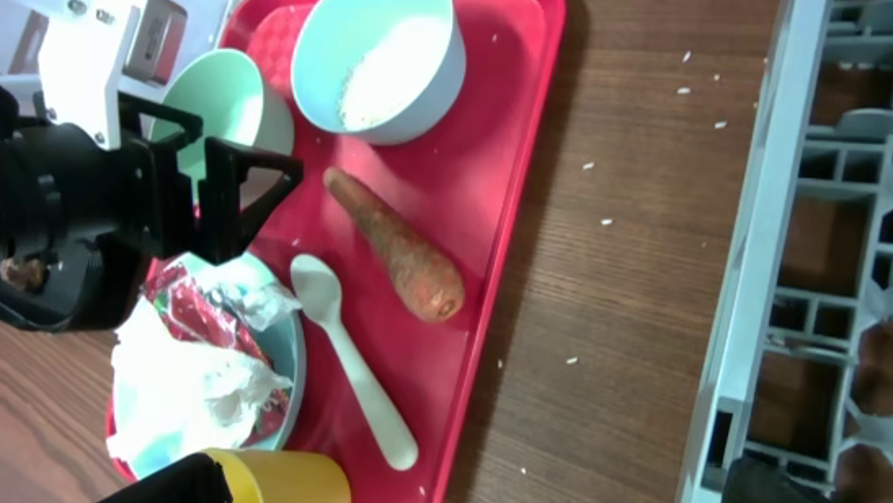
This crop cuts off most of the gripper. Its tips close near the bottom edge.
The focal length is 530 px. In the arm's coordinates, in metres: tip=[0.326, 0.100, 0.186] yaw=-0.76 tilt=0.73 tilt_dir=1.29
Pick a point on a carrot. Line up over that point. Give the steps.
Carrot: pixel (423, 273)
Going straight down, the gripper lands at: (617, 431)
Gap right in the picture ~ -0.096 m
Gap up in the picture ~ 0.083 m
Picture right, in the arm's axes = (cos(yaw), sin(yaw)) = (cos(-0.76), sin(-0.76)) = (0.725, -0.689)
Picture up, in the arm's axes = (-sin(yaw), cos(yaw)) = (0.689, 0.725)
Move = gap right * picture right + gap up * picture up = -0.096 * (0.725, -0.689) + 0.083 * (0.689, 0.725) = (-0.012, 0.126) m
New position = tip + move = (0.326, 0.100) + (-0.012, 0.126) = (0.314, 0.226) m
Distance to move = sqrt((-0.012)**2 + 0.126**2) = 0.127 m
Lined up to begin with (within 0.02 m)? 0.127 >= 0.02, so no
